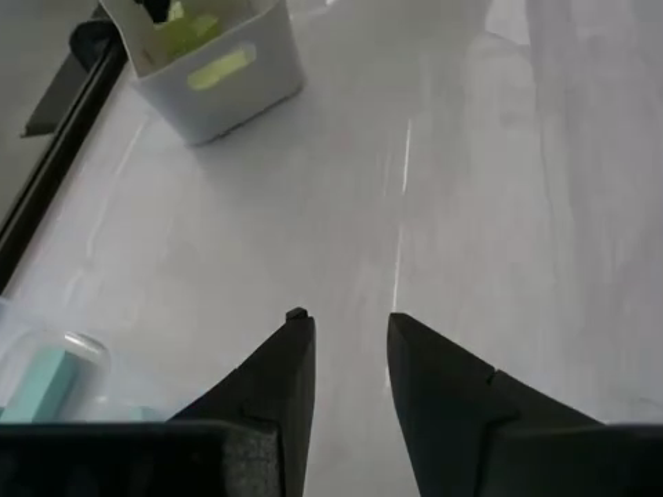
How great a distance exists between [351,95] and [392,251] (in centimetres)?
15.6

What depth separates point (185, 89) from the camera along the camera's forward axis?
0.340 metres

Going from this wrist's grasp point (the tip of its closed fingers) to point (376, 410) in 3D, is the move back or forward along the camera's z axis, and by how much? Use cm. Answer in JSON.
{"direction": "forward", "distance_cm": 13.0}

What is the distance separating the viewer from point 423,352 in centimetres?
8.3

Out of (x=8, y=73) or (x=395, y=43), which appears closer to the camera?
(x=395, y=43)

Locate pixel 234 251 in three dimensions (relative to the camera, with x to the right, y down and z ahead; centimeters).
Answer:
(-7.1, 0.3, 32.1)

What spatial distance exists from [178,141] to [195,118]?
0.053m

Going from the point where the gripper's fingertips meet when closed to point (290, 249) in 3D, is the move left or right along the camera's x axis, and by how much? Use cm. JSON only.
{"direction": "left", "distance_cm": 3.4}

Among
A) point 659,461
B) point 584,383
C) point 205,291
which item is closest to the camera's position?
point 659,461

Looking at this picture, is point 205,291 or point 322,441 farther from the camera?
point 205,291

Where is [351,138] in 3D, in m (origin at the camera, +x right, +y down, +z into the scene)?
(0.015, -0.085, 0.347)

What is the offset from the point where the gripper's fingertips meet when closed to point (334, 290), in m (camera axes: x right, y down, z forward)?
(-0.003, 0.006, 0.173)

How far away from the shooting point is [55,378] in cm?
29.1

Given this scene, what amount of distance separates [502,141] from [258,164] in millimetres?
181

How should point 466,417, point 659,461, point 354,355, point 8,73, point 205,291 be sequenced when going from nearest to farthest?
point 659,461
point 466,417
point 354,355
point 205,291
point 8,73

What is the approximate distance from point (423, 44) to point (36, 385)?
15.38 inches

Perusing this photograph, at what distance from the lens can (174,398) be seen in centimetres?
27.5

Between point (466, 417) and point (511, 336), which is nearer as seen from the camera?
point (466, 417)

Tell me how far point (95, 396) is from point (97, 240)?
0.139m

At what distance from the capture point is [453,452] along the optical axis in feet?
0.230

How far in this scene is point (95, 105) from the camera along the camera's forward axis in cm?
47.3

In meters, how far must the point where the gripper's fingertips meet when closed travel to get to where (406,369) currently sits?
0.023

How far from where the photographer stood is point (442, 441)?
7.4cm

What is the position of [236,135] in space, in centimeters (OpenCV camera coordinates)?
(-8.3, -9.8, 38.7)

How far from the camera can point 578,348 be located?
23.0cm

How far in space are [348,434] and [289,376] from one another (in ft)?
0.606

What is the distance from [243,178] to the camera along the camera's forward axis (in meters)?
0.357
